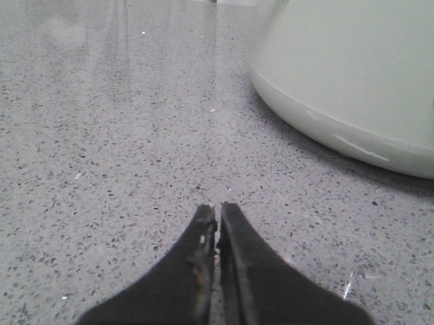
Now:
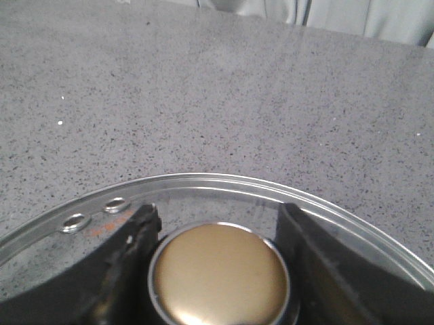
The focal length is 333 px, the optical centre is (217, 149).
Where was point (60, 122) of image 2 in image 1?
out of view
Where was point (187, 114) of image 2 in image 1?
[19, 35]
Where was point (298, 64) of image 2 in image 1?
[120, 10]
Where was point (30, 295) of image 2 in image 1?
on the gripper
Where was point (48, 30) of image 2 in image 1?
out of view
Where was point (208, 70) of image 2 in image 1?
[39, 15]
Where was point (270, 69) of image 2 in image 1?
[95, 13]
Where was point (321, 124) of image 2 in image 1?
[135, 36]
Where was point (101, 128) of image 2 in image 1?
out of view
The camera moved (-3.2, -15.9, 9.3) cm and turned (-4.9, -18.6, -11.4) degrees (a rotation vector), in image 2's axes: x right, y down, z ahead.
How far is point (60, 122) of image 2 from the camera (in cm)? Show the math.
In image 1: out of view, so can't triangulate
Depth by eye ~ 30.3 cm
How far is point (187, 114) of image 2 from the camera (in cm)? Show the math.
In image 1: (19, 35)
Lens distortion: small
Corrected for the turn = (19, 35) rotated by (4.9, 18.6, 11.4) degrees = (166, -7)
Parallax in y = -7 - 114 = -121 px
Pixels from centre = -7 - 149 = -156 px
Depth = (focal length * move down - pixels from centre * move ahead) / parallax = (333 * (-15.9) - (-156) * 9.3) / (-121) = (-5294.7 - (-1450.8)) / (-121) = -3843.9 / (-121) = 31.8 cm
